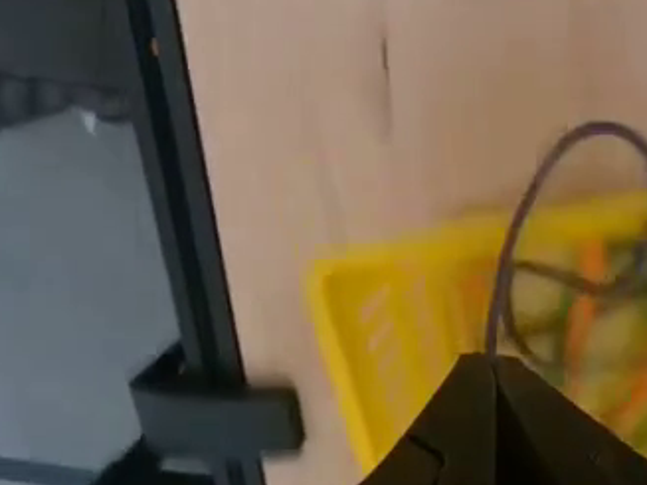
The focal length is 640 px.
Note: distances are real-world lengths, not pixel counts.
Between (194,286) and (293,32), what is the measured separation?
0.087 m

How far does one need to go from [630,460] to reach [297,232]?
13.9 cm

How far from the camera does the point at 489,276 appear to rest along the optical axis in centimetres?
17.3

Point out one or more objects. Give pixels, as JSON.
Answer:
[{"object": "dark purplish rubber band", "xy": [590, 139]}]

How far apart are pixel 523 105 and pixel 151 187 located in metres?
0.113

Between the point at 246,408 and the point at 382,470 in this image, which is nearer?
the point at 382,470

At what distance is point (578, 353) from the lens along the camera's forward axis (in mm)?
172

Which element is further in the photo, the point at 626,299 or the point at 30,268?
the point at 30,268

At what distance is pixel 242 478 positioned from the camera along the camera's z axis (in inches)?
9.19

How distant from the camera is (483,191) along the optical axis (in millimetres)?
170

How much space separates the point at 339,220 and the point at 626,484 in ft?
0.442

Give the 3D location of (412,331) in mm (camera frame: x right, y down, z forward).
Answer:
(25, 25, 178)

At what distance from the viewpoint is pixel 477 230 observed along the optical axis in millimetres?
172

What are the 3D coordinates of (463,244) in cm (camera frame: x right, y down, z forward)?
(3.8, 0.0, 17.1)

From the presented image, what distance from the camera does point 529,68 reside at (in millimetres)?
155

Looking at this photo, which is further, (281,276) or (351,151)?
(281,276)

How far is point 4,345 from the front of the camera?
1.276m

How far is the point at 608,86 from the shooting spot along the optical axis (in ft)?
0.489
